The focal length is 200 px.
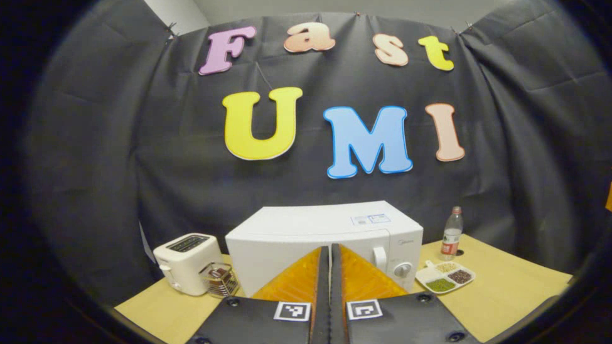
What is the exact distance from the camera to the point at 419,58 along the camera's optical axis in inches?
31.41

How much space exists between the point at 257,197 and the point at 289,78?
1.974 ft

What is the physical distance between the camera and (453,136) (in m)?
0.77

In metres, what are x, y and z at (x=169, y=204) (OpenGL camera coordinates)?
(-0.641, -0.185, -0.776)

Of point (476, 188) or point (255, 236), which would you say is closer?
point (255, 236)

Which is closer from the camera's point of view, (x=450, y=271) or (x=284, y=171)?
(x=450, y=271)

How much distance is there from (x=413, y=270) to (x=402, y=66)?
39.37 inches

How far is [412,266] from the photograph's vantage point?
1.221ft

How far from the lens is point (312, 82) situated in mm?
807

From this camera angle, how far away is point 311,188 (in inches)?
31.45

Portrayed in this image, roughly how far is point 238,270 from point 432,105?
106.7 centimetres

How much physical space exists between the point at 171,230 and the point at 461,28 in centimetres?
228.5

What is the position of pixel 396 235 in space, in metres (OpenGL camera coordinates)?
(0.184, -0.154, -0.371)

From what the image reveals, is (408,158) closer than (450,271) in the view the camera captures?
No

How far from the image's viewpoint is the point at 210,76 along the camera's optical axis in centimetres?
81.7

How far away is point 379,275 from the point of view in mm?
99

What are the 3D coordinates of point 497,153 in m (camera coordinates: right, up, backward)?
(1.031, 0.084, -0.712)

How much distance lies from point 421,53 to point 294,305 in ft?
4.15

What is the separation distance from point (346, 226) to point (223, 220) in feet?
1.88

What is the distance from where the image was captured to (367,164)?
790 mm

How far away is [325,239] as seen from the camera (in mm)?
387
